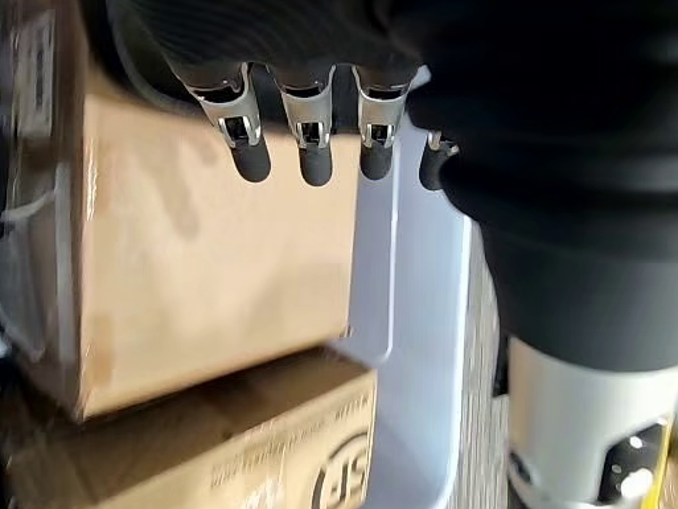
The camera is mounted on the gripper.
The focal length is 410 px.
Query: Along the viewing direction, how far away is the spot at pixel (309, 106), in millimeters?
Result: approx. 152 millimeters
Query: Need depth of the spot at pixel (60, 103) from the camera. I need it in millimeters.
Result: approx. 276 millimeters
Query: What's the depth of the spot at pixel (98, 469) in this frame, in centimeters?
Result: approx. 28.6 centimeters
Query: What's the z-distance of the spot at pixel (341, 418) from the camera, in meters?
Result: approx. 0.423 meters
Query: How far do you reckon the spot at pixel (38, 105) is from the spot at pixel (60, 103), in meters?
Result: approx. 0.037 meters
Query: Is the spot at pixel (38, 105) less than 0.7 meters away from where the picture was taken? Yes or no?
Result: yes
